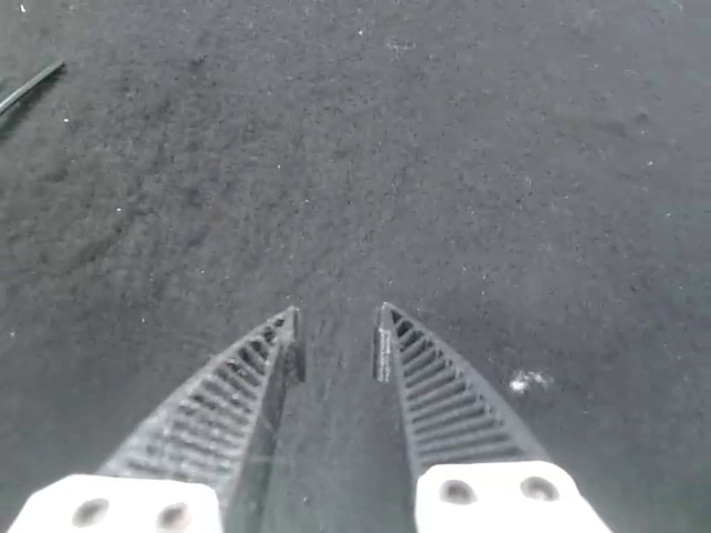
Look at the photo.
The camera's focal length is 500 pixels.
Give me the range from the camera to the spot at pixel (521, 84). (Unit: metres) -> about 0.200 metres
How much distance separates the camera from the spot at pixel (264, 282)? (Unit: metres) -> about 0.175 metres
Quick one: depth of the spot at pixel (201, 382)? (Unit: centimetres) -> about 10.1 centimetres
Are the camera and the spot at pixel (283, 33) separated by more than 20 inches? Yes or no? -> no
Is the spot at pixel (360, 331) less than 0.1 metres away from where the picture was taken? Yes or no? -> no
